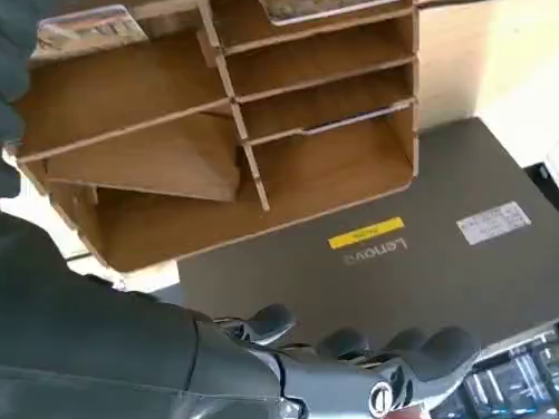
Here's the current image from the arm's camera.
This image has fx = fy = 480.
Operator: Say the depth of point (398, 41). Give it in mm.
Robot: 250mm
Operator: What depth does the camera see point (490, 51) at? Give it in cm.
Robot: 42.6cm
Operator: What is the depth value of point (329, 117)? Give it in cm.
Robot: 26.0cm
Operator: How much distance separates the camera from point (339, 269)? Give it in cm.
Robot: 43.0cm
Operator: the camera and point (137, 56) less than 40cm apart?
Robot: yes
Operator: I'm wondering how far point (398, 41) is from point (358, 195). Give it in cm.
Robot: 9.4cm
